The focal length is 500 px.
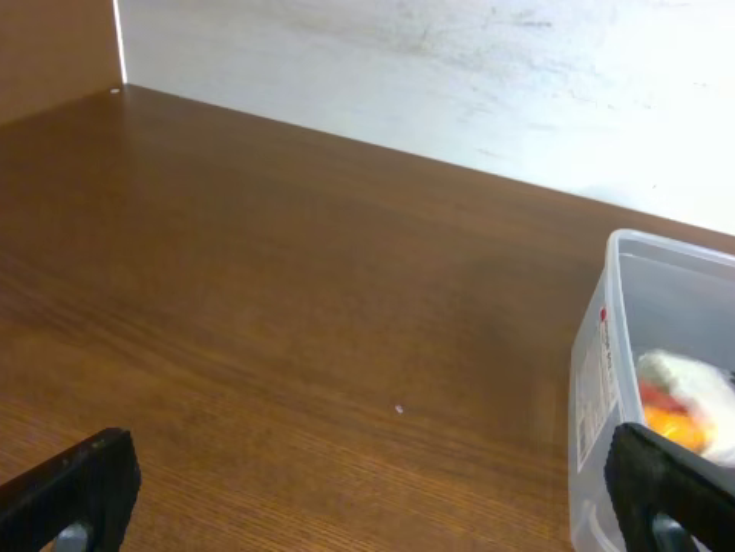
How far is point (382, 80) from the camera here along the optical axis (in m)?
0.600

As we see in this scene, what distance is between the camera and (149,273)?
385 millimetres

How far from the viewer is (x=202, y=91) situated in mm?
684

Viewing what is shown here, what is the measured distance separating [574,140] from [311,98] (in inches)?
12.87

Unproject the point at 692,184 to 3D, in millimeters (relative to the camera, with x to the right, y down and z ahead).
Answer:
(366, -102, 547)

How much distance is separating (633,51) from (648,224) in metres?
0.186

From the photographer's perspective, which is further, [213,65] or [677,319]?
[213,65]

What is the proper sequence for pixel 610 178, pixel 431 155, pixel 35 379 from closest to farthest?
pixel 35 379, pixel 610 178, pixel 431 155

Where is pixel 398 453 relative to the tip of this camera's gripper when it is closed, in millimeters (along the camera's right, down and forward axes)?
(17, 67, 188)

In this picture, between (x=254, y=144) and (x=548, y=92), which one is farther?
(x=254, y=144)

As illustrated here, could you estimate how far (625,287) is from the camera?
32.2cm

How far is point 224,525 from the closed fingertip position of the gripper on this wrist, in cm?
18.3

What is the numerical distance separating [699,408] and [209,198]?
42.8 centimetres

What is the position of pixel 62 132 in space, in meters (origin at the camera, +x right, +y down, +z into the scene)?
(-0.345, -0.162, 0.565)

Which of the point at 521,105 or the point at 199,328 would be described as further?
the point at 521,105

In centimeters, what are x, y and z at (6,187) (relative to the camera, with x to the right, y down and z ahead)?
(-33.0, -8.1, 45.8)

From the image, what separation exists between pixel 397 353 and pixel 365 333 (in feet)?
0.093

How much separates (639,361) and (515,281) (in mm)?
136

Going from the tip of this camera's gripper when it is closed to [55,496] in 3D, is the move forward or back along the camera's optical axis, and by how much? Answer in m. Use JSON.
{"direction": "back", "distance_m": 0.023}

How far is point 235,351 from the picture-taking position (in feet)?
1.085

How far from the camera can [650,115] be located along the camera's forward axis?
52.7cm

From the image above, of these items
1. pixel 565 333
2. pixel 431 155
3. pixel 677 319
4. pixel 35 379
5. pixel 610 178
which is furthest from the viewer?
pixel 431 155

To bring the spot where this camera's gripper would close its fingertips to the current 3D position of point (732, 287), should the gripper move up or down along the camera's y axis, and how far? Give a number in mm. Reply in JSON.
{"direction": "up", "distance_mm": 27}

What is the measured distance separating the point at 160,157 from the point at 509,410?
44.2cm

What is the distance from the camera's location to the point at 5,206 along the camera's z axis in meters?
0.435

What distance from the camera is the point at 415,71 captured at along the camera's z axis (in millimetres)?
582

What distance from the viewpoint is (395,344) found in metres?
0.353
